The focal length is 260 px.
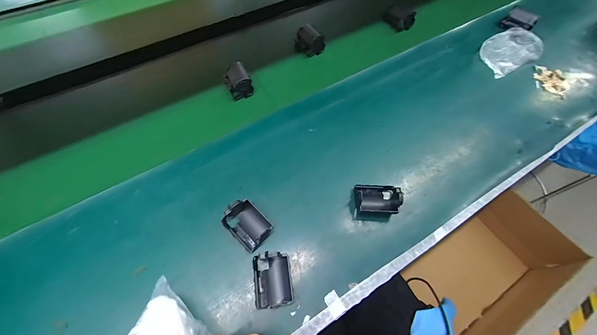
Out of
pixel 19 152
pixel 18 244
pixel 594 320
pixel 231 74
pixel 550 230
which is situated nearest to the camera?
pixel 18 244

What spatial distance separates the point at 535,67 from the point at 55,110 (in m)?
1.45

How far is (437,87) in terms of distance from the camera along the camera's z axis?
57.9cm

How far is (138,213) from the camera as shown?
41.3cm

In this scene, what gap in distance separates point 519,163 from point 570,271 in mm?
511

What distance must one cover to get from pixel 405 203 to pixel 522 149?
0.28m

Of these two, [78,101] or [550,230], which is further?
[78,101]

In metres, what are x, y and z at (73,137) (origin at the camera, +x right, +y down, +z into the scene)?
(-0.867, -0.117, 0.988)

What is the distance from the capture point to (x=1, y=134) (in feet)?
2.68

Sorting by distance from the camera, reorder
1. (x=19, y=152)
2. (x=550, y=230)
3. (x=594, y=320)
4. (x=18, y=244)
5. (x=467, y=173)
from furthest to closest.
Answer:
(x=594, y=320) > (x=19, y=152) > (x=550, y=230) > (x=467, y=173) > (x=18, y=244)

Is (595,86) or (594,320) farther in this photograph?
(594,320)

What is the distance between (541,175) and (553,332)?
2.097 feet

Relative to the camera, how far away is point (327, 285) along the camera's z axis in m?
0.38

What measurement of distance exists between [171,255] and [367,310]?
1.232ft

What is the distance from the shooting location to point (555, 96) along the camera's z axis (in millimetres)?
572

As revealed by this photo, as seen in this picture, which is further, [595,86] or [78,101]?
[78,101]

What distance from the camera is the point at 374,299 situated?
1.665 ft

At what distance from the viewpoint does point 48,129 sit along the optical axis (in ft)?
2.98

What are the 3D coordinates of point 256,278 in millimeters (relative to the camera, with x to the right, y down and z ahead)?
(-61, 162, 374)

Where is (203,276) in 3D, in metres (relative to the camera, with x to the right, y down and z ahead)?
(-0.141, 0.163, 0.381)

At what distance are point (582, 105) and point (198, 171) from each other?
32.08 inches

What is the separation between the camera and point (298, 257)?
1.295 feet

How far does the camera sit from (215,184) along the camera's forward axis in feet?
1.42
